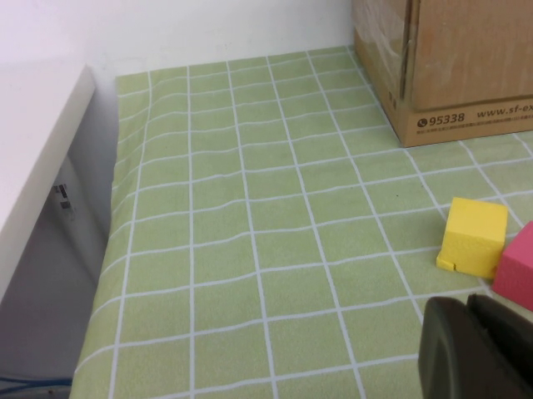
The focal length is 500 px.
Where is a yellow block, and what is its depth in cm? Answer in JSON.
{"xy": [475, 237], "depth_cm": 32.7}
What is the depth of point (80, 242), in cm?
72.0
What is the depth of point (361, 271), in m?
0.360
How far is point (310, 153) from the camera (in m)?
0.474
